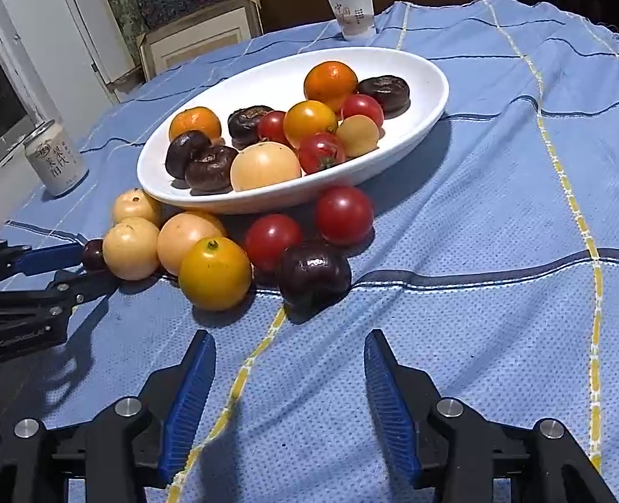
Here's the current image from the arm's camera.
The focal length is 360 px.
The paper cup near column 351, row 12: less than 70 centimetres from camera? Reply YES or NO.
YES
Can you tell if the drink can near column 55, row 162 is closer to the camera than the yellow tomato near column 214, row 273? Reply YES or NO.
NO
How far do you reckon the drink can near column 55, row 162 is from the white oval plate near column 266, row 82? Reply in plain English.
The estimated distance from the white oval plate near column 266, row 82 to the drink can near column 55, row 162 is 278 millimetres.
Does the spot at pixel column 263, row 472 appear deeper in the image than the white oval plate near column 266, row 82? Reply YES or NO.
NO
